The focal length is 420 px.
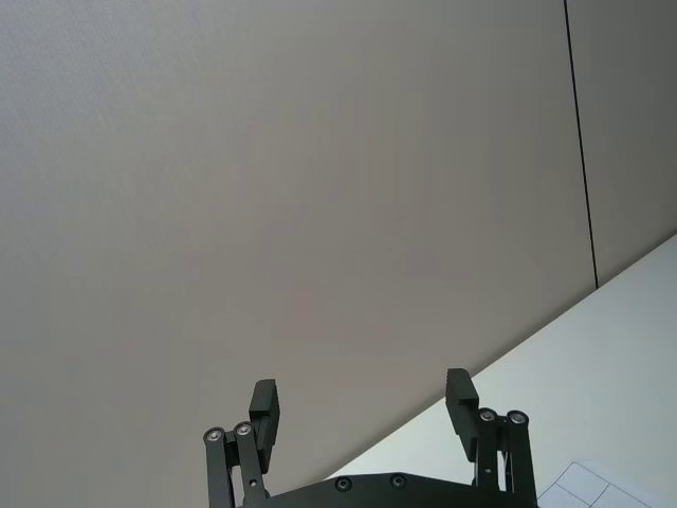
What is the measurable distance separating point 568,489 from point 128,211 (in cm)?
36.3

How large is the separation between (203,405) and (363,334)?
14.3 cm

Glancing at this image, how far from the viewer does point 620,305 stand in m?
0.49

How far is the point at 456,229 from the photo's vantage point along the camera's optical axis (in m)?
0.41

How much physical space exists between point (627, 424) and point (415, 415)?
0.587 ft

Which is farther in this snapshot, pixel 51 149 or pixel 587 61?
pixel 587 61

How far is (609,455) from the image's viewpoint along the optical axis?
318mm

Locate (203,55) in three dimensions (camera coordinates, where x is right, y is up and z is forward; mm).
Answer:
(-92, 130, 280)

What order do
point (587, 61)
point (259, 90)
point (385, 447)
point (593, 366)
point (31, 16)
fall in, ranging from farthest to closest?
1. point (587, 61)
2. point (593, 366)
3. point (385, 447)
4. point (259, 90)
5. point (31, 16)

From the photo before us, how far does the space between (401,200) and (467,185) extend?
82 mm

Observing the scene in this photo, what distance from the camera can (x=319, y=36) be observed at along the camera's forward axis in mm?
319

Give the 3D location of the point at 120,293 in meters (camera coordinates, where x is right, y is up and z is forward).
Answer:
(-0.145, -0.030, 0.273)

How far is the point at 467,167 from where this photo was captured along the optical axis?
1.345 feet

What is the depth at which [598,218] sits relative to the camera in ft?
1.74

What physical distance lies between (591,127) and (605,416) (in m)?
0.33

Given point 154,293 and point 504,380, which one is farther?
point 504,380

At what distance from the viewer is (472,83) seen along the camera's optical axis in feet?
1.31

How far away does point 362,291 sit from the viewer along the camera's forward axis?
0.36 m

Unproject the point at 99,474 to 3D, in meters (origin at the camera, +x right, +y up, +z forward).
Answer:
(-0.160, -0.151, 0.274)

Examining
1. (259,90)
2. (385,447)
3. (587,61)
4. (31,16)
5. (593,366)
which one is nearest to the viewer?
(31,16)

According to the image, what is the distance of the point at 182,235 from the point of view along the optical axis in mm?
288

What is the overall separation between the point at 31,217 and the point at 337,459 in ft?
0.99

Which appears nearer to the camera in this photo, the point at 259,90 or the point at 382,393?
the point at 259,90
